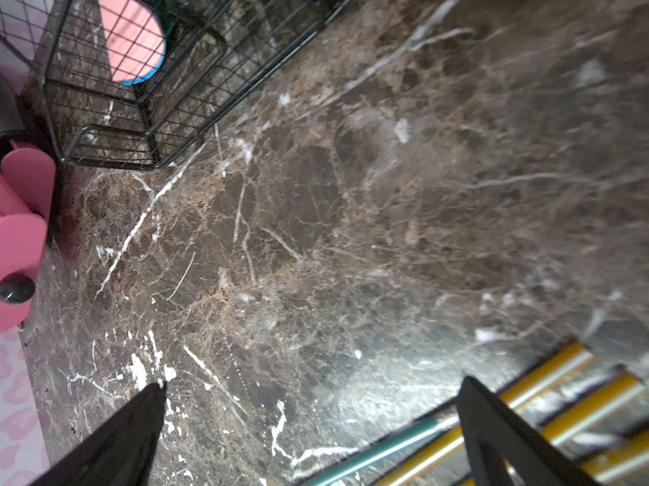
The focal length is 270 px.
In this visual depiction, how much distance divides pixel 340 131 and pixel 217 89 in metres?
0.105

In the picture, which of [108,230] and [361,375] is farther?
[108,230]

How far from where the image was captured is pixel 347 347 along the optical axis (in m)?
0.171

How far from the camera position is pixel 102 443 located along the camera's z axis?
2.34 inches

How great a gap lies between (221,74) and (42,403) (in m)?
0.692

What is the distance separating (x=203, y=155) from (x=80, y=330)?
1.141 ft

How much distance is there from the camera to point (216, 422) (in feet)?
0.775

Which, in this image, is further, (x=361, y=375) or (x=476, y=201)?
(x=361, y=375)

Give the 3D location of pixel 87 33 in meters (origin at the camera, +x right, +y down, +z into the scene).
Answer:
(-0.259, -0.214, 0.271)

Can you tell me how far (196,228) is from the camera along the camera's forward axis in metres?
0.223

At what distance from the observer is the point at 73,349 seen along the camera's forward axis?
1.239ft

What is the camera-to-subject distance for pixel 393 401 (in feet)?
0.532

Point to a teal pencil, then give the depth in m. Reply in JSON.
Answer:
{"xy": [385, 446], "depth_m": 0.164}

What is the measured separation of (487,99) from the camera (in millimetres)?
128

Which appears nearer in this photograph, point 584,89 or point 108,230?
point 584,89

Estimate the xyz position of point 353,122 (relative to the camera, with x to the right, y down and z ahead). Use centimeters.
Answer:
(1.5, -6.3, 15.5)

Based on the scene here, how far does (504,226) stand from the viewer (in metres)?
0.131

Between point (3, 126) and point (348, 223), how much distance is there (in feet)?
1.434
